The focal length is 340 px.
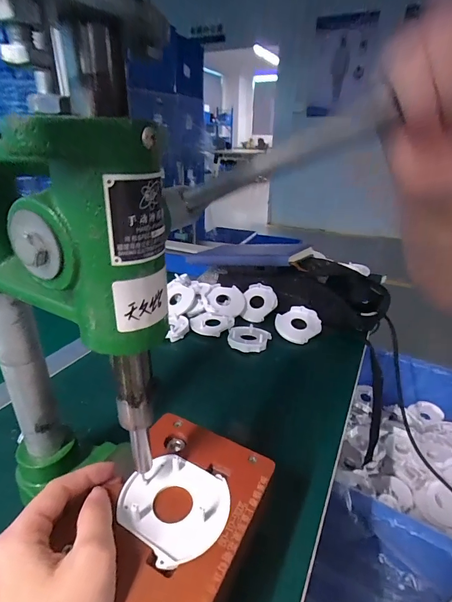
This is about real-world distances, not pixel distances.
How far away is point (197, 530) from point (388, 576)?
1.433ft

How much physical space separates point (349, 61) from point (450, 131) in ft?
0.177

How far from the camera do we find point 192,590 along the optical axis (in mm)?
174

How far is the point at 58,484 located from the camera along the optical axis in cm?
20.2

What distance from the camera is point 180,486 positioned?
231 mm

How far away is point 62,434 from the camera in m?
0.276

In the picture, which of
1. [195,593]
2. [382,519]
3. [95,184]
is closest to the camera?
[95,184]

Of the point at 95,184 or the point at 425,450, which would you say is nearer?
the point at 95,184

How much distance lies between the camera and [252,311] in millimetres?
571

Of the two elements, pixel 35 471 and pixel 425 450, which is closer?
pixel 35 471

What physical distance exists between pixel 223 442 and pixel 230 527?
0.209 ft

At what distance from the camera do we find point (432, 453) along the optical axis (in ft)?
2.239

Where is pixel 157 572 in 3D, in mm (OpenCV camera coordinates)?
(-37, 147, 181)

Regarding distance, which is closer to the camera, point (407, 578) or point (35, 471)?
point (35, 471)

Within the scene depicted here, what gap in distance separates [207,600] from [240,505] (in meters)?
0.053

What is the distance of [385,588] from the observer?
0.474m

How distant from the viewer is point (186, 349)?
1.662ft

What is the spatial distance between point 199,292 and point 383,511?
42.3 cm

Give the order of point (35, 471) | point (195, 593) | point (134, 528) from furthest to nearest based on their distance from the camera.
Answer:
point (35, 471)
point (134, 528)
point (195, 593)

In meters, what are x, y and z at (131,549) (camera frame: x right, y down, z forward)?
(-0.054, 0.141, 0.191)

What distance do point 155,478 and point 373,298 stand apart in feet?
1.605

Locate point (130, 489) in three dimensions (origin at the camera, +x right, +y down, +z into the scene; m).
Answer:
(-0.064, 0.127, 0.225)

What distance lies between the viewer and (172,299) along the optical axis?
0.595 m
